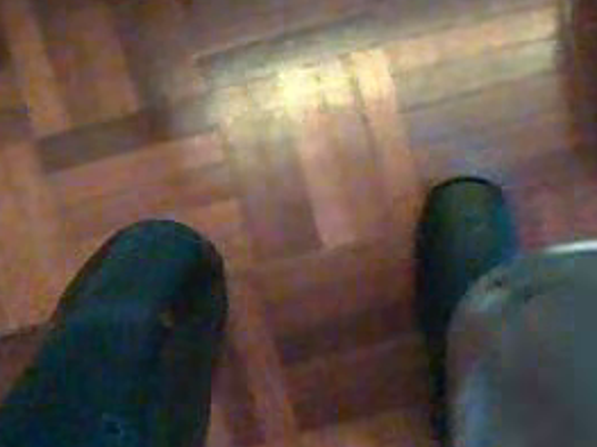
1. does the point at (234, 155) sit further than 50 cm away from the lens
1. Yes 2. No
1
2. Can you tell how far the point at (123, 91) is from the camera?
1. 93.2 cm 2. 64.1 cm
2
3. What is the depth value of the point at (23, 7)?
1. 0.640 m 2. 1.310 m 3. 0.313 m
1
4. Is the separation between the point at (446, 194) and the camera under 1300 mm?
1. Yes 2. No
1
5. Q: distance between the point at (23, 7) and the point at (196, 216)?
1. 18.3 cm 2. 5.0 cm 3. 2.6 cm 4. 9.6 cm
1
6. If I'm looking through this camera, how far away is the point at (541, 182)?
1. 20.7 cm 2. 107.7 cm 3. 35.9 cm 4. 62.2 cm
4
